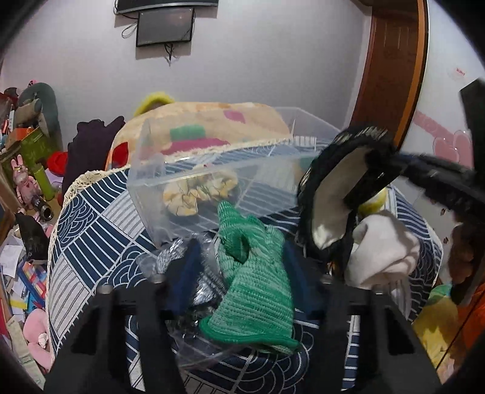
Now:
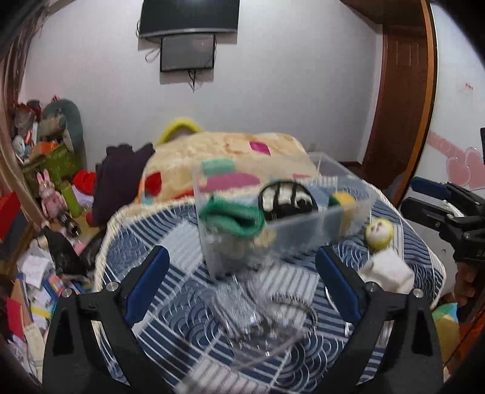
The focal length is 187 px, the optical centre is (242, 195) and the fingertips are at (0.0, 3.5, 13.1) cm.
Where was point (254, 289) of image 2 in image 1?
[206, 255]
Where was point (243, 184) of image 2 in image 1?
[210, 145]
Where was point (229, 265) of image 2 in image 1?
[179, 227]
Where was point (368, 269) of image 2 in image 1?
[360, 235]
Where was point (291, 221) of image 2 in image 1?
[252, 161]
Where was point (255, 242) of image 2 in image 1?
[212, 192]
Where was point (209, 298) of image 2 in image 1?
[149, 268]
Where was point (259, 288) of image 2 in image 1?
[212, 254]
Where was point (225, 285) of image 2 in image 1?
[169, 250]
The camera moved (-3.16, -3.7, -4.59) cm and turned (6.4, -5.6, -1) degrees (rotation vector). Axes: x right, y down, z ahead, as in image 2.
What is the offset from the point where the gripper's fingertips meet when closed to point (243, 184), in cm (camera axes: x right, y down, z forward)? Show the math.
In image 1: (210, 145)
Lens distortion: too large to triangulate
Depth ≈ 34.8 cm
Right of the camera = (x − centre x) × depth ÷ focal length = (243 − 242) × 34.8 ÷ 187 = 0.2 cm
Down from the camera = (y − centre y) × depth ÷ focal length = (184 − 195) × 34.8 ÷ 187 = -2.0 cm
Offset = (right, down, depth) − fingertips = (0.2, -2.0, 34.8) − (0.0, 3.5, 13.1) = (0.2, -5.5, 21.7) cm
Between the fingers? no
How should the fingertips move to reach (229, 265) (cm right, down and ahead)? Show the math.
In image 1: (179, 227)
Lens distortion: too large to triangulate
Depth ≈ 20.5 cm
Right of the camera ≈ -1.5 cm
Down from the camera ≈ 8.0 cm
Offset = (right, down, depth) − fingertips = (-1.5, 8.0, 20.5) − (0.0, 3.5, 13.1) = (-1.5, 4.5, 7.4) cm
Between the fingers? no
